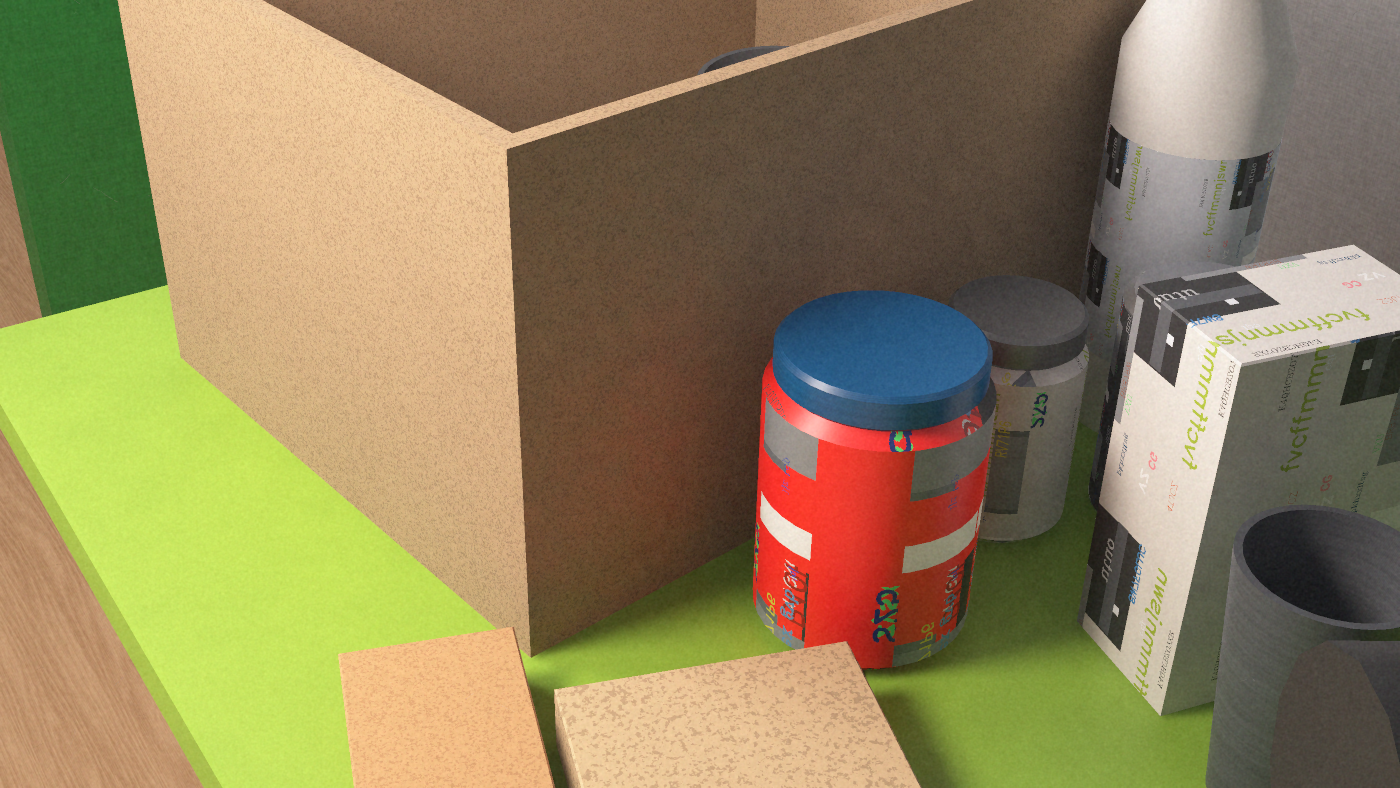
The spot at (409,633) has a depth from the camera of 67cm.
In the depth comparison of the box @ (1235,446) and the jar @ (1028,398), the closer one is the box.
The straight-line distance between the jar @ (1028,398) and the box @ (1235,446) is 12cm.
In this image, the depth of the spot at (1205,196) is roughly 72cm.
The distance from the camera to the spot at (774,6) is 99cm.
